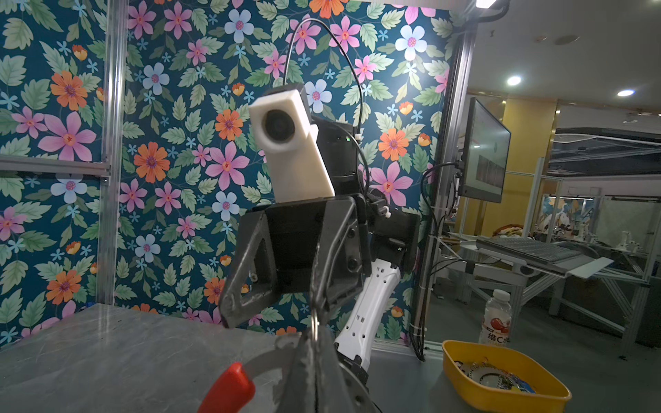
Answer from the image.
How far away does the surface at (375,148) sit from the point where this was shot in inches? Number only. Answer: 27.1
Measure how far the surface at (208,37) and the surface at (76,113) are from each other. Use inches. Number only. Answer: 16.2
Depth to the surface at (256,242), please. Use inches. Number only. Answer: 6.1
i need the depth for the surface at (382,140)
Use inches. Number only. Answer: 26.9
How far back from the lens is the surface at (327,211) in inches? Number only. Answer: 6.2
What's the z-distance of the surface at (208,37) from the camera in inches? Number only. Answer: 27.3
